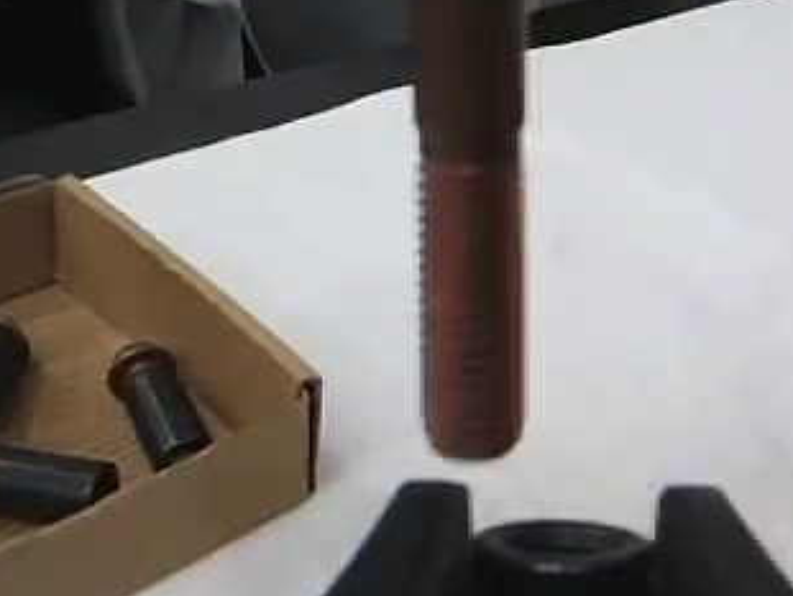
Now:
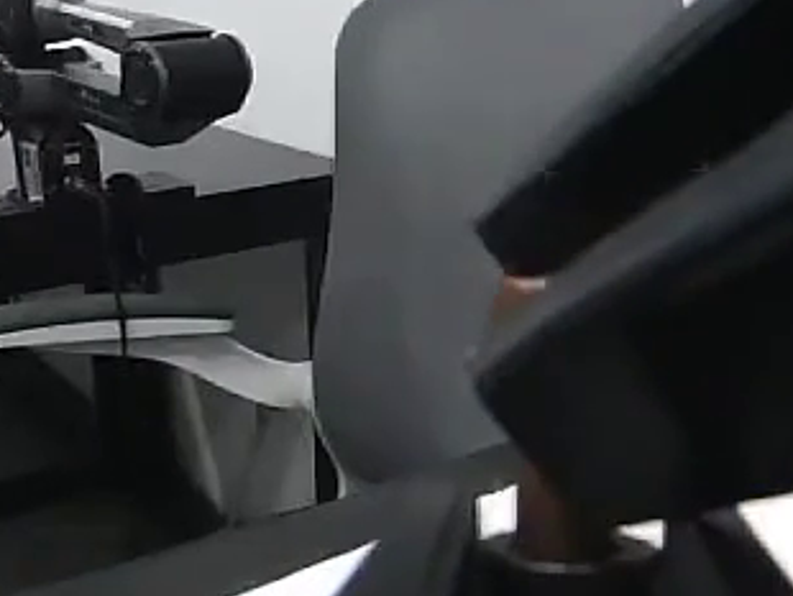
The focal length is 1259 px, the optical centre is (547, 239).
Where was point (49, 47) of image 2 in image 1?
out of view
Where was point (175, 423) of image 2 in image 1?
[97, 20]
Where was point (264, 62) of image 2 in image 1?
out of view
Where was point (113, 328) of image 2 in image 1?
out of view
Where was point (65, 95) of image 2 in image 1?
out of view
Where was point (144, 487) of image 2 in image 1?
[67, 86]
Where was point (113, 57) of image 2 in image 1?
out of view
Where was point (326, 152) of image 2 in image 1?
out of view
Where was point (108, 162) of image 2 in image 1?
out of view
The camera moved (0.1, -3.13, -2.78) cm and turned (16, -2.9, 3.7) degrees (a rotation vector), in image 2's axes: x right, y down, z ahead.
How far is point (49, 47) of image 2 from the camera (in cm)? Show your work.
Same point in image 1: out of view, so can't triangulate
Estimated depth: about 126.3 cm
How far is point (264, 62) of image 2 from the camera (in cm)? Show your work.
Same point in image 1: out of view, so can't triangulate
Estimated depth: about 157.1 cm
